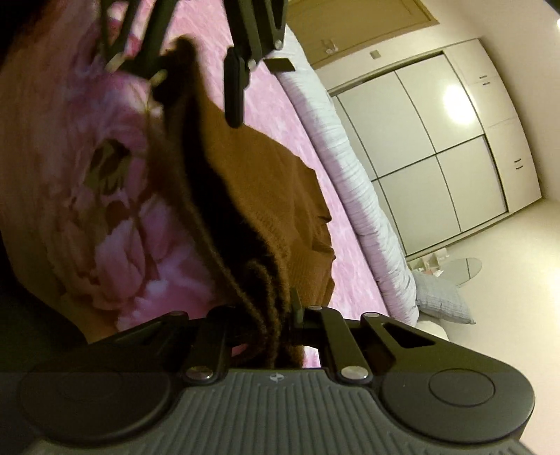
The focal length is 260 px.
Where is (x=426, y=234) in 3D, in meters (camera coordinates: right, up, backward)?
(1.370, 0.037, -2.198)

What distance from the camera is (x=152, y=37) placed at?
9.9 cm

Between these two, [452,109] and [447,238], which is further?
[447,238]

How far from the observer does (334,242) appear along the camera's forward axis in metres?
0.639

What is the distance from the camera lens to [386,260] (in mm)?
1059

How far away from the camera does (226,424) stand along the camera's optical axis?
39mm

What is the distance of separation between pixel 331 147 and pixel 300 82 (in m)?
0.313

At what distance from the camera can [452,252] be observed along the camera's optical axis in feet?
6.546

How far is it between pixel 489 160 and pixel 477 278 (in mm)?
1224

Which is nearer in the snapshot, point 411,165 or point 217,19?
point 217,19

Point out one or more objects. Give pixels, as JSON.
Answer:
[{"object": "pink flowered bedspread", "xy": [116, 224]}, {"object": "brown knitted sweater", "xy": [259, 182]}]

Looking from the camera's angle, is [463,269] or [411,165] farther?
[411,165]

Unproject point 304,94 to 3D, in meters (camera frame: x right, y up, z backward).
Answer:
(0.095, 0.581, -0.938)

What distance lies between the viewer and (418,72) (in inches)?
69.96

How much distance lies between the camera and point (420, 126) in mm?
1938

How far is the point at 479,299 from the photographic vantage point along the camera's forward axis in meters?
1.286

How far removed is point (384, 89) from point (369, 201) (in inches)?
61.57

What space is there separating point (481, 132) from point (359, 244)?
1.981 meters
